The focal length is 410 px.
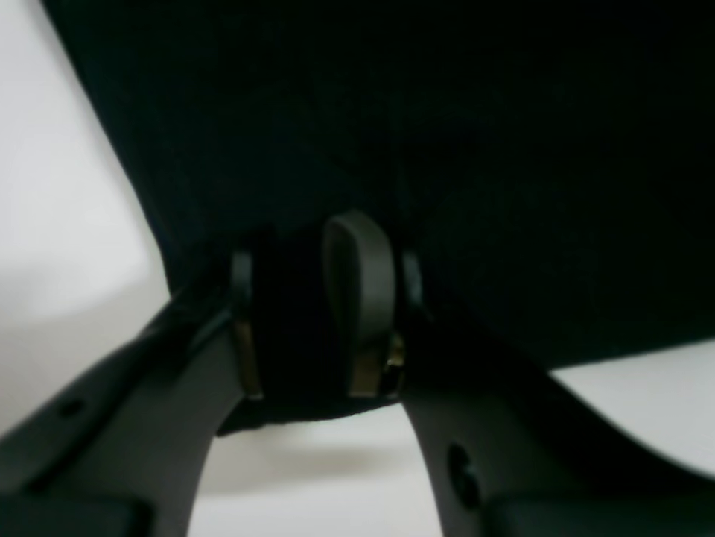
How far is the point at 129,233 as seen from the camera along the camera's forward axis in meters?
0.13

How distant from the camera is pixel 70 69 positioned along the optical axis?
116 millimetres

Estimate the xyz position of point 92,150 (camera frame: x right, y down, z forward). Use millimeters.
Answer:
(-86, -38, 123)

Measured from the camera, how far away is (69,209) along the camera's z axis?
132mm

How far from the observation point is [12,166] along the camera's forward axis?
130mm

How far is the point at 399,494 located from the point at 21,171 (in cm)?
17.1

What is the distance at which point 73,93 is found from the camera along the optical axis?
0.390 ft

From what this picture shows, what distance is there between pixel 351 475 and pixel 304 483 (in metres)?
0.02

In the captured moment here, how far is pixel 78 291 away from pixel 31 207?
3.4cm

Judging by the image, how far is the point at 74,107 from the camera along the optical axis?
0.394 feet

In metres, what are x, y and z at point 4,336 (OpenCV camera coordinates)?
(-0.146, 0.028, 0.153)

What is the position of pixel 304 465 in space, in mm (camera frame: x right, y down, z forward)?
(-19, 71, 144)

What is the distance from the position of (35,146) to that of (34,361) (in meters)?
0.09

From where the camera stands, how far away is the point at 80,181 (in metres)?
0.13

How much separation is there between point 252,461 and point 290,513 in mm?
25

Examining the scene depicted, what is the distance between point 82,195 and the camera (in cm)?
12.9

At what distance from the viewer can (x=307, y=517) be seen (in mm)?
150
